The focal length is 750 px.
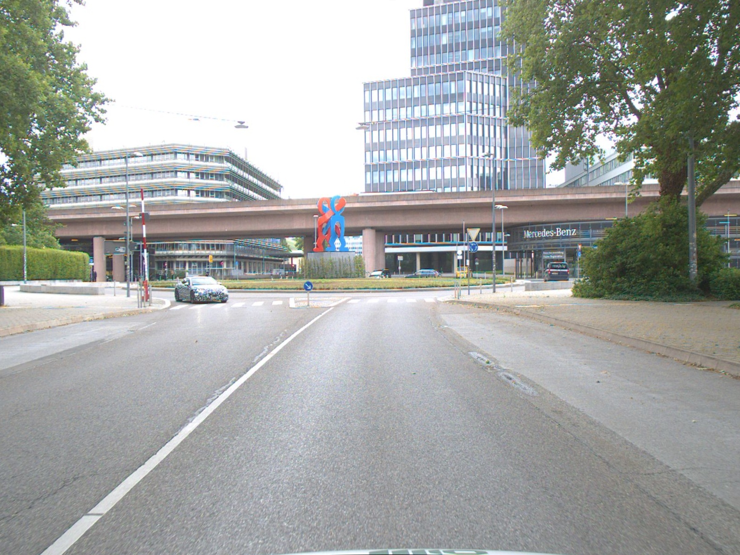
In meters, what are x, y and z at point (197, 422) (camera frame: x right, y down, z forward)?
(-1.78, 1.44, 7.79)

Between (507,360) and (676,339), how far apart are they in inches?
135

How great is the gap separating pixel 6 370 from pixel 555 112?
28.0 meters

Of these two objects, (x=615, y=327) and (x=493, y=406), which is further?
(x=615, y=327)

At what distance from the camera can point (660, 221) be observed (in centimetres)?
3176

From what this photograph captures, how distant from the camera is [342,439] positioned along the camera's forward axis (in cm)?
706

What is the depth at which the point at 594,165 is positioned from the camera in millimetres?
38608

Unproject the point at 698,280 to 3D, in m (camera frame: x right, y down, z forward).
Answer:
(13.64, 0.11, 30.66)

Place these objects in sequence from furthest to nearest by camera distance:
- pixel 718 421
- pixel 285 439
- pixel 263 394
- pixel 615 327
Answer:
pixel 615 327, pixel 263 394, pixel 718 421, pixel 285 439

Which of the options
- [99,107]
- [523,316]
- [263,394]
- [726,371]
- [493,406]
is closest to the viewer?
[493,406]

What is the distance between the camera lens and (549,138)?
38.8 meters

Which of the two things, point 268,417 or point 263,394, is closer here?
point 268,417

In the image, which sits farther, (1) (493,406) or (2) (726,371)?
(2) (726,371)

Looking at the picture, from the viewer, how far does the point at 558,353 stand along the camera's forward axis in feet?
46.3

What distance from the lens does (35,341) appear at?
1929cm

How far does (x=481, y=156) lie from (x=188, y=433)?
41591 mm

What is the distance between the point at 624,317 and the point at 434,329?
17.0ft

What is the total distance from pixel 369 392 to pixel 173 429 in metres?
2.87

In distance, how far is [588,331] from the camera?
18.1 metres

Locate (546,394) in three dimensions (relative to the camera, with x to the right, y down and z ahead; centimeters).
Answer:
(231, 145, 970)

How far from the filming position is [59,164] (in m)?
36.6

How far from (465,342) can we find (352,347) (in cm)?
293

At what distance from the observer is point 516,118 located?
35406 mm
